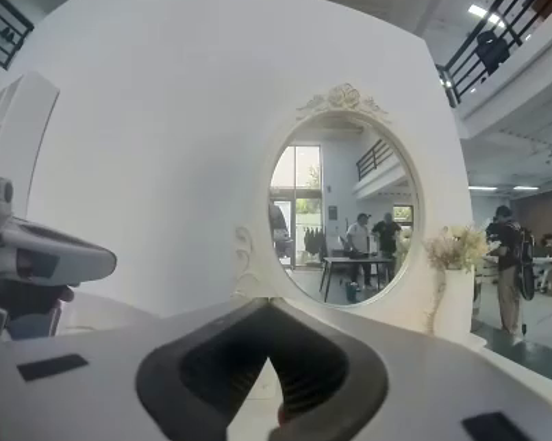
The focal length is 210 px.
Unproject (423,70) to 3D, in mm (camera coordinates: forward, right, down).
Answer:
(613, 621, -602)

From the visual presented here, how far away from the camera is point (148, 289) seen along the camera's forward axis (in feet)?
1.984

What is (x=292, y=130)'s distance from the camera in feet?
1.849

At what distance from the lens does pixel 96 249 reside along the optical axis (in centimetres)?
15.0

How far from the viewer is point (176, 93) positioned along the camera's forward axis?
0.644m

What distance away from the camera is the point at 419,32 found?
2.557m

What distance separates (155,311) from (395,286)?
0.738 metres

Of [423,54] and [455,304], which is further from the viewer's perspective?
[423,54]

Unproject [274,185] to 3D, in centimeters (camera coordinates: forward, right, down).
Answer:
(58.3, -0.4, -10.0)

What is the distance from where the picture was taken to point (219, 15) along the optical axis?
2.219 feet

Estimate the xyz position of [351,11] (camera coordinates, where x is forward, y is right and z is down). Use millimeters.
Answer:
(654, 364, -969)

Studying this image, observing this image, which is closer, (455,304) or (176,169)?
(455,304)

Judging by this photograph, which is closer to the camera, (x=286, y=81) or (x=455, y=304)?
(x=455, y=304)

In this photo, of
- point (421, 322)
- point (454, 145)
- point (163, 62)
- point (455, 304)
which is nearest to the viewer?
point (455, 304)

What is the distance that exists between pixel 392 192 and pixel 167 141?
2.577 feet

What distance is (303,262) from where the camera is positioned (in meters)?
0.595

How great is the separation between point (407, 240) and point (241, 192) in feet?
1.809

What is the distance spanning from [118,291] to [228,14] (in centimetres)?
125.3

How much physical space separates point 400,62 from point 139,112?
1.074 m

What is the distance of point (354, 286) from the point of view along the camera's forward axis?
60.5 cm

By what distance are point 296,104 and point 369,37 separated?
51.0cm

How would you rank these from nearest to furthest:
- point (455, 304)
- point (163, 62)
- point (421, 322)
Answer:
point (455, 304)
point (421, 322)
point (163, 62)

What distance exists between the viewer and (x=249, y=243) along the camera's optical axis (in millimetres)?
550
